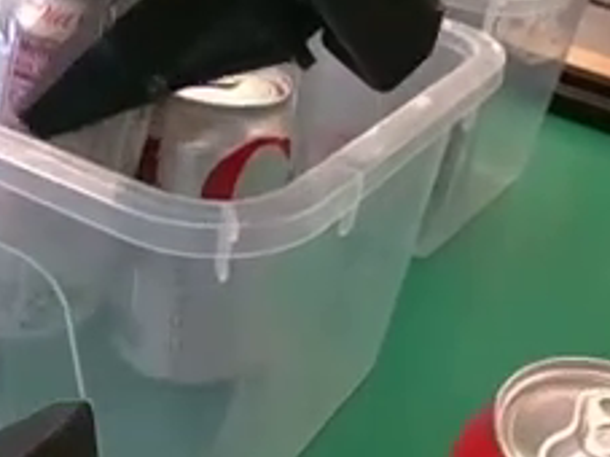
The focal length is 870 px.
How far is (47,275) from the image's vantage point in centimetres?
23.7

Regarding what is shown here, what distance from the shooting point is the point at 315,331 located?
286 mm

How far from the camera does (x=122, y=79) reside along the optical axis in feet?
0.782

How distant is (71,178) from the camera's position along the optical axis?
0.207 meters

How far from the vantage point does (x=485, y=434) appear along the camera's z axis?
7.13 inches

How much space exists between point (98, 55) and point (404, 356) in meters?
0.209

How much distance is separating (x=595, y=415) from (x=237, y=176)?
5.97 inches

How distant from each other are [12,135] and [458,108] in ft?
0.432

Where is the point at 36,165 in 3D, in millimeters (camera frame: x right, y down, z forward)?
(-64, -15, 211)

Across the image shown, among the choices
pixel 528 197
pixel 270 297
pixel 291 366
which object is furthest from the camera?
pixel 528 197

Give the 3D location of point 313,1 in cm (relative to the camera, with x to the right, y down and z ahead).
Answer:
(0.2, -4.9, 19.4)

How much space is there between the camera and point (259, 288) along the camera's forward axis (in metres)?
0.234

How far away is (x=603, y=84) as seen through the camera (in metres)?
0.689

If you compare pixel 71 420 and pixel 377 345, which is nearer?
pixel 71 420

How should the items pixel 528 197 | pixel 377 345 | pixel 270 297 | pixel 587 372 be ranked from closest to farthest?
pixel 587 372 < pixel 270 297 < pixel 377 345 < pixel 528 197

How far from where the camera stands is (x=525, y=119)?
1.643 feet

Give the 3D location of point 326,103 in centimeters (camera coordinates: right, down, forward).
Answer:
(0.9, -5.1, 36.2)

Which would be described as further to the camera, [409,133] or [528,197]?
[528,197]

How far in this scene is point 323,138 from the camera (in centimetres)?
36.9

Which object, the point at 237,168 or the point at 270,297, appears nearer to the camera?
the point at 270,297

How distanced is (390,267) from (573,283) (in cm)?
17.0

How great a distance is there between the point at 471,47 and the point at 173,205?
147 millimetres

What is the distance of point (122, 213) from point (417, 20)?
0.258 ft
